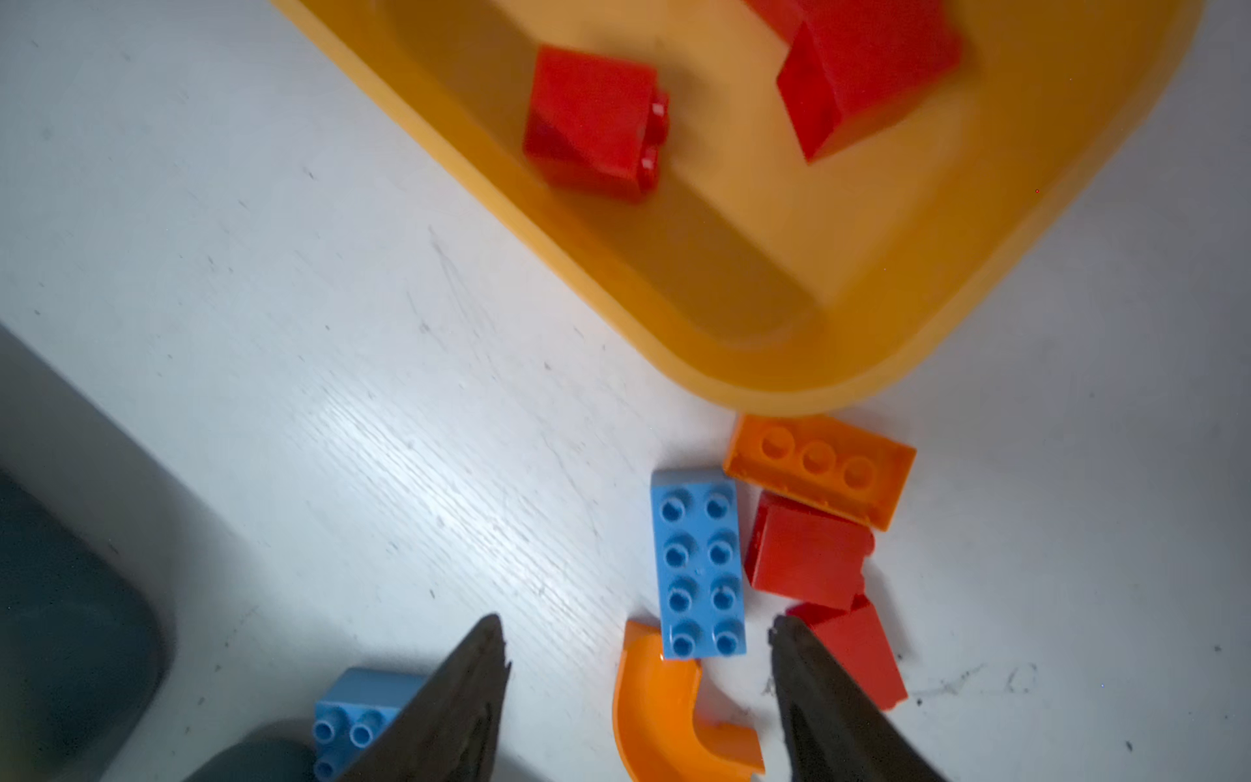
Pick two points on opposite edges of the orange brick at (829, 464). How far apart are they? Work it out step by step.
Actual size ≈ 6.4 cm
Opposite edges: (735, 430), (901, 491)
Size in pixels = √((901 − 735)² + (491 − 430)²) = 177 px
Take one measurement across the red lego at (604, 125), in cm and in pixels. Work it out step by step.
Actual size ≈ 4.6 cm
Opposite edges: (530, 111), (666, 138)
Size in pixels = √((666 − 530)² + (138 − 111)²) = 139 px
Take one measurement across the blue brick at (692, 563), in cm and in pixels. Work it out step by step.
Actual size ≈ 3.0 cm
Opposite edges: (657, 566), (740, 560)
Size in pixels = √((740 − 657)² + (566 − 560)²) = 83 px
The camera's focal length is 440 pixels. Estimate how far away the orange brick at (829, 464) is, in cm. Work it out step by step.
Depth = focal length × actual size ÷ size in pixels = 440 × 6.4 ÷ 177 = 15.9 cm
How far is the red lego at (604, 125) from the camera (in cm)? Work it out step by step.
Depth = focal length × actual size ÷ size in pixels = 440 × 4.6 ÷ 139 = 14.6 cm
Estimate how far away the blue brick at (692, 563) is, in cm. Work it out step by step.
Depth = focal length × actual size ÷ size in pixels = 440 × 3.0 ÷ 83 = 15.9 cm
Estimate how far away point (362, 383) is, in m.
0.187
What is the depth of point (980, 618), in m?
0.178
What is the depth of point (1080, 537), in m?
0.173
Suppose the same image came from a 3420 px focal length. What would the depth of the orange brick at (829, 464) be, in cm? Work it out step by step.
Depth = focal length × actual size ÷ size in pixels = 3420 × 6.4 ÷ 177 = 123.7 cm
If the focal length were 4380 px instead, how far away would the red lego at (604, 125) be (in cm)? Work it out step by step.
Depth = focal length × actual size ÷ size in pixels = 4380 × 4.6 ÷ 139 = 144.9 cm
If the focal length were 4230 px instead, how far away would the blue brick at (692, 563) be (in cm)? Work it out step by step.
Depth = focal length × actual size ÷ size in pixels = 4230 × 3.0 ÷ 83 = 152.9 cm
